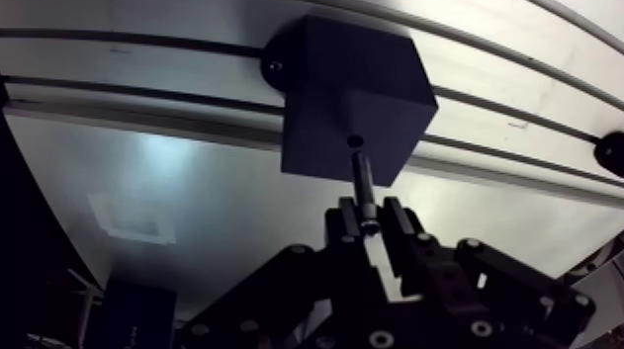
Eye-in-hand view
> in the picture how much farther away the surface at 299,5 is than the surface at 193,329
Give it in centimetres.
12.9 centimetres
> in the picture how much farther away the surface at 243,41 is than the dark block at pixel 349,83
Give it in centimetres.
4.8 centimetres
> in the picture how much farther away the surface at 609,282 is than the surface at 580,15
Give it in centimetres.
151.5 centimetres
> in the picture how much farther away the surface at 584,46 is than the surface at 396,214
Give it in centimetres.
6.8 centimetres
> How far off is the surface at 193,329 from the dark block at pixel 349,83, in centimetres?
14.2 centimetres
